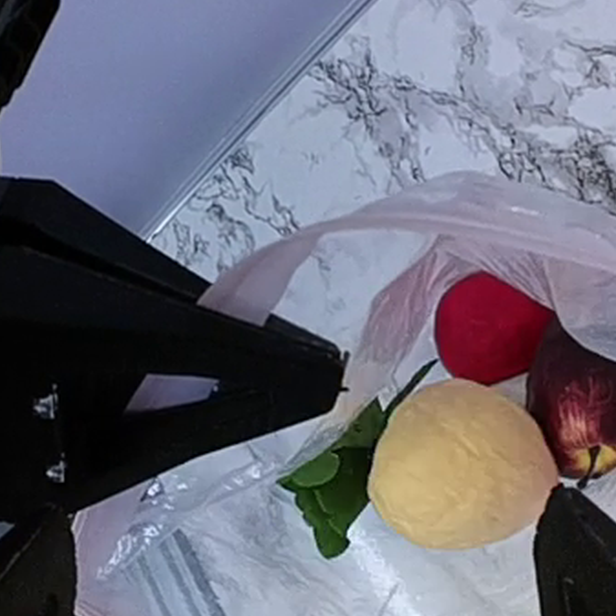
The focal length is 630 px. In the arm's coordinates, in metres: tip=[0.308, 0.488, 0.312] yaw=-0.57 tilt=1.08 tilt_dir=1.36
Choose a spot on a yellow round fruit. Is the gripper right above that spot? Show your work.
Yellow round fruit: at (459, 467)
Where the gripper would land: (579, 525)
Error right in the picture: about -0.025 m
Error up in the picture: about 0.029 m
Picture right, in the arm's axes = (cos(yaw), sin(yaw)) = (cos(-0.57), sin(-0.57)) = (0.842, -0.540)
Picture up, in the arm's axes = (-sin(yaw), cos(yaw)) = (0.540, 0.842)
Move = error right * picture right + error up * picture up = -0.025 * (0.842, -0.540) + 0.029 * (0.540, 0.842) = (-0.005, 0.038) m
Goal = tip + move = (0.308, 0.488) + (-0.005, 0.038) = (0.303, 0.526) m
Length of the move = sqrt((-0.005)^2 + 0.038^2) = 0.038 m
Lined up (within 0.02 m)? 0.038 >= 0.02, so no
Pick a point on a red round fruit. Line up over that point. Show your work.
Red round fruit: at (490, 326)
Where the gripper would land: (579, 525)
Error right in the picture: about -0.023 m
Error up in the picture: about 0.110 m
Picture right, in the arm's axes = (cos(yaw), sin(yaw)) = (cos(-0.57), sin(-0.57)) = (0.842, -0.540)
Picture up, in the arm's axes = (-sin(yaw), cos(yaw)) = (0.540, 0.842)
Move = error right * picture right + error up * picture up = -0.023 * (0.842, -0.540) + 0.110 * (0.540, 0.842) = (0.040, 0.105) m
Goal = tip + move = (0.308, 0.488) + (0.040, 0.105) = (0.348, 0.593) m
Length of the move = sqrt(0.040^2 + 0.105^2) = 0.112 m
Lined up to begin with (within 0.02 m)? 0.112 >= 0.02, so no
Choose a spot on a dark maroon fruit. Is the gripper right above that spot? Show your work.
Dark maroon fruit: at (602, 412)
Where the gripper would land: (579, 525)
Error right in the picture: about 0.033 m
Error up in the picture: about 0.045 m
Picture right, in the arm's axes = (cos(yaw), sin(yaw)) = (cos(-0.57), sin(-0.57)) = (0.842, -0.540)
Picture up, in the arm's axes = (-sin(yaw), cos(yaw)) = (0.540, 0.842)
Move = error right * picture right + error up * picture up = 0.033 * (0.842, -0.540) + 0.045 * (0.540, 0.842) = (0.052, 0.020) m
Goal = tip + move = (0.308, 0.488) + (0.052, 0.020) = (0.360, 0.508) m
Length of the move = sqrt(0.052^2 + 0.020^2) = 0.056 m
Lined up (within 0.02 m)? 0.056 >= 0.02, so no
